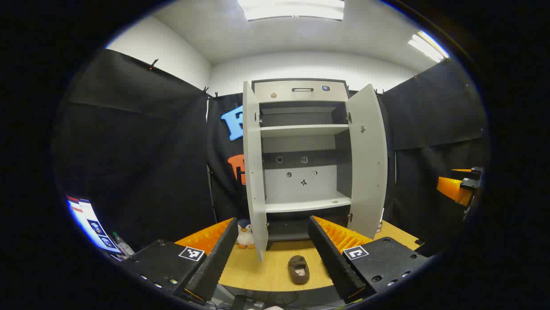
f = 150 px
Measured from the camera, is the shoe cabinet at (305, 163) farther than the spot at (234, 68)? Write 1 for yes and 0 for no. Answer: 0
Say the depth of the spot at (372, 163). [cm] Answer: approximately 48.5 cm
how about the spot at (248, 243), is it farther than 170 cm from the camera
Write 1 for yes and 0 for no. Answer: 0
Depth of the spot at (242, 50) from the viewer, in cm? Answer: approximately 161.7 cm
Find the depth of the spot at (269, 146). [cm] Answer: approximately 97.7 cm
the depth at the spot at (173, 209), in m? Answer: approximately 0.780 m
